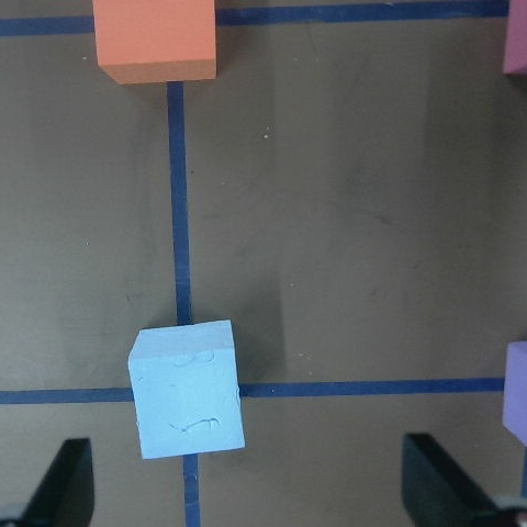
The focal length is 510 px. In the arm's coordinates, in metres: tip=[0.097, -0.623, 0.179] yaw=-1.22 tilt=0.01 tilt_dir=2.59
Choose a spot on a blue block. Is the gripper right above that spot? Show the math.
Blue block: pixel (183, 365)
Going straight down, the gripper lands at: (230, 335)
Error right in the picture ≈ -0.027 m
Error up in the picture ≈ -0.012 m
Picture right, in the arm's axes = (cos(yaw), sin(yaw)) = (cos(-1.22), sin(-1.22)) = (0.344, -0.939)
Picture up, in the arm's axes = (-sin(yaw), cos(yaw)) = (0.939, 0.344)
Move = error right × picture right + error up × picture up = -0.027 × (0.344, -0.939) + (-0.012) × (0.939, 0.344) = (-0.021, 0.021) m
Goal = tip + move = (0.097, -0.623) + (-0.021, 0.021) = (0.076, -0.602) m
Length of the move = √((-0.021)² + 0.021²) = 0.030 m
Lined up (within 0.02 m)? 0.030 ≥ 0.02, so no
